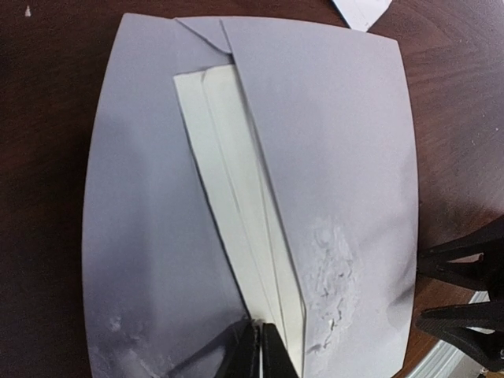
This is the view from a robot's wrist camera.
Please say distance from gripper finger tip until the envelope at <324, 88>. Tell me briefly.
Estimated at 0.098 m.
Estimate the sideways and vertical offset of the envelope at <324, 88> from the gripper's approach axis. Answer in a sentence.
Shift 0.024 m right and 0.086 m up.
